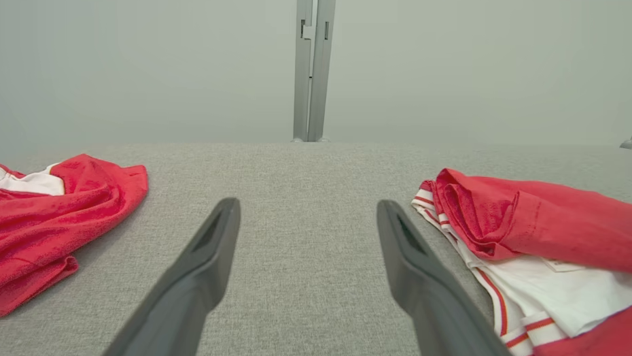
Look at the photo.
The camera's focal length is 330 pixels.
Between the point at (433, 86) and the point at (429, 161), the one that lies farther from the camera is the point at (433, 86).
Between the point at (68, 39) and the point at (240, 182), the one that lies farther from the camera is the point at (68, 39).
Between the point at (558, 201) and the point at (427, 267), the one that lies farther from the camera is the point at (558, 201).
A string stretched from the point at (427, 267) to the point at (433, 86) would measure 81.5 cm.
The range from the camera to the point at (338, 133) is 83.9 cm.
